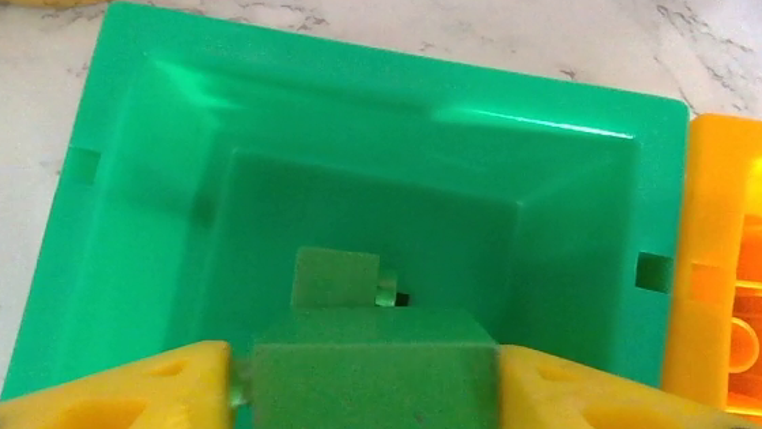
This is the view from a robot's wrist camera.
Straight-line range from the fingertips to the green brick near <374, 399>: 1.4 centimetres.
